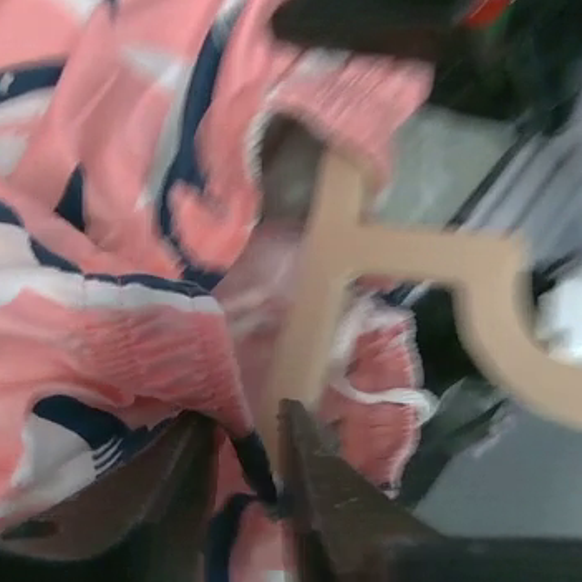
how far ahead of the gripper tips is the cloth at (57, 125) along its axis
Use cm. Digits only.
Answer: 13.7
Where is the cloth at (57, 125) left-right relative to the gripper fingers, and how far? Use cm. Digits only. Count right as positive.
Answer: -7.9
